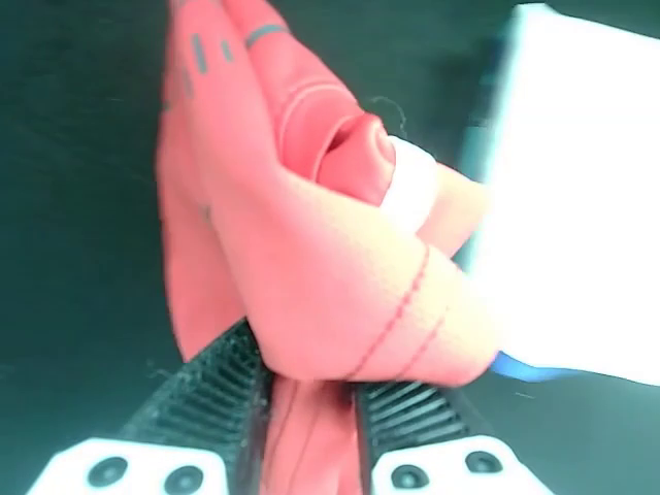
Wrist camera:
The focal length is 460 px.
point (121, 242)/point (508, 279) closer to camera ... Point (508, 279)
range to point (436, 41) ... 0.234 meters
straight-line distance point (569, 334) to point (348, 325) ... 0.142 meters
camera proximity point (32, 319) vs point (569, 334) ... Point (569, 334)
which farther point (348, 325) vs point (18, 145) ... Point (18, 145)
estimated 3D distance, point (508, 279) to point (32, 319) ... 0.239 meters
